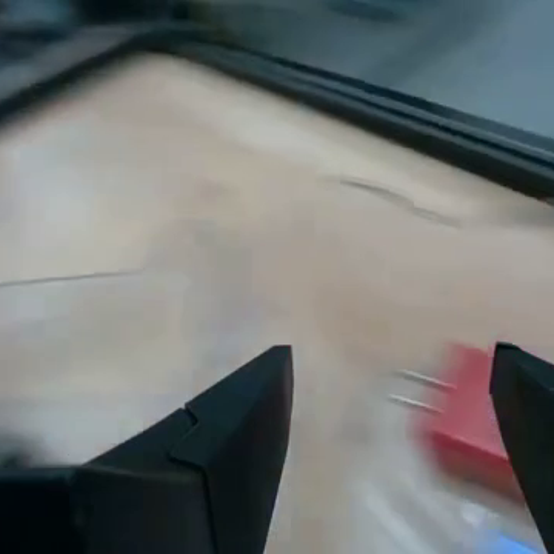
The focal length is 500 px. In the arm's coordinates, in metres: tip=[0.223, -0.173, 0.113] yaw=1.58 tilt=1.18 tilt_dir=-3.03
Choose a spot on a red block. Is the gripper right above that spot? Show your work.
Red block: at (463, 423)
Going straight down, the gripper lands at: (439, 543)
Gap right in the picture ~ 0.015 m
Gap up in the picture ~ 0.032 m
Picture right, in the arm's axes = (cos(yaw), sin(yaw)) = (cos(1.58), sin(1.58)) = (-0.009, 1.000)
Picture up, in the arm's axes = (-sin(yaw), cos(yaw)) = (-1.000, -0.009)
Move = gap right * picture right + gap up * picture up = 0.015 * (-0.009, 1.000) + 0.032 * (-1.000, -0.009) = (-0.032, 0.015) m
Target = tip + move = (0.223, -0.173) + (-0.032, 0.015) = (0.191, -0.158) m
Length of the move = sqrt((-0.032)**2 + 0.015**2) = 0.035 m
Lined up (within 0.02 m)? 0.035 >= 0.02, so no
